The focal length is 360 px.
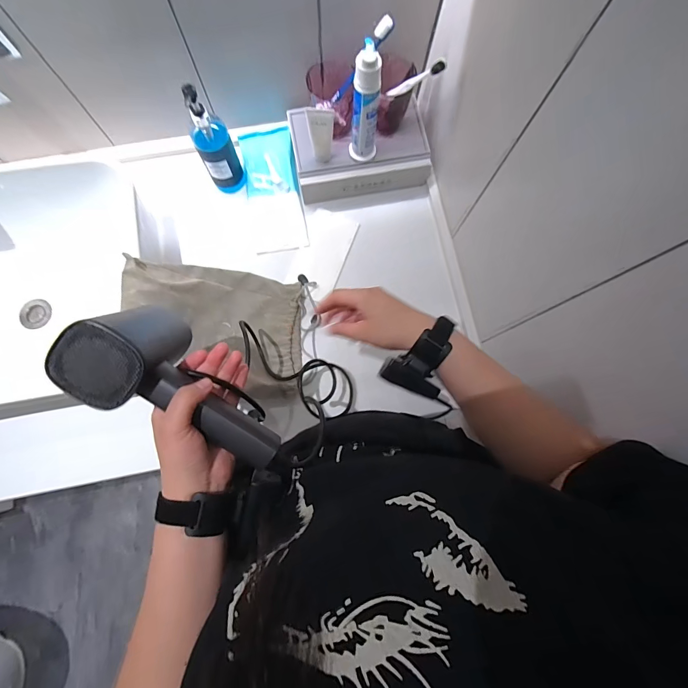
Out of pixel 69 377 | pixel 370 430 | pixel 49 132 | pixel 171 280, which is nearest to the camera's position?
pixel 69 377

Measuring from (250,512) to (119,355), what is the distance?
188mm

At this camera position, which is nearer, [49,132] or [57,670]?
[49,132]

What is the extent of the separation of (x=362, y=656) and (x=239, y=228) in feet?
2.261

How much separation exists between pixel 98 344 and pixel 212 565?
0.703 ft

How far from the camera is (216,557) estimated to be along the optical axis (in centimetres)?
31.9

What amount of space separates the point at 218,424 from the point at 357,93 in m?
0.512

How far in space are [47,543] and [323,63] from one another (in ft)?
5.838

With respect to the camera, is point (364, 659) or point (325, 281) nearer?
point (364, 659)

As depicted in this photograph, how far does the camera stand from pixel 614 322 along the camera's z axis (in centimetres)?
37.8

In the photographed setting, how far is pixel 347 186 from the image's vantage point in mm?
678

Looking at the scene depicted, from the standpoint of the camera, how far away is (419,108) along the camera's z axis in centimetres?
69.0

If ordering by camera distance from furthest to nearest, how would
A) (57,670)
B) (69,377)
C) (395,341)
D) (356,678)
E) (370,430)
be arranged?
1. (57,670)
2. (370,430)
3. (395,341)
4. (69,377)
5. (356,678)

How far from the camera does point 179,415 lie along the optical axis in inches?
12.27

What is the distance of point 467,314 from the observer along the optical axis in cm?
65.3

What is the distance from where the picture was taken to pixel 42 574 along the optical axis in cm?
132.7

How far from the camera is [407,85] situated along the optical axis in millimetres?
570

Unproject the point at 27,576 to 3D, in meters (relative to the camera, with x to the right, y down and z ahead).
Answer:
(-1.182, 0.870, 1.335)

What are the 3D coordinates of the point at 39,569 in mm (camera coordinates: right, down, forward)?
(-1132, 840, 1329)

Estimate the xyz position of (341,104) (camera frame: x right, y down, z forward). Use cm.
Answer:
(-0.4, -41.3, 61.6)

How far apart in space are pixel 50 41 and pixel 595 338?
83.2 cm

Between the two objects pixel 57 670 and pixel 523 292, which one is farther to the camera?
pixel 57 670

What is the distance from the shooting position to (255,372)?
23.28 inches
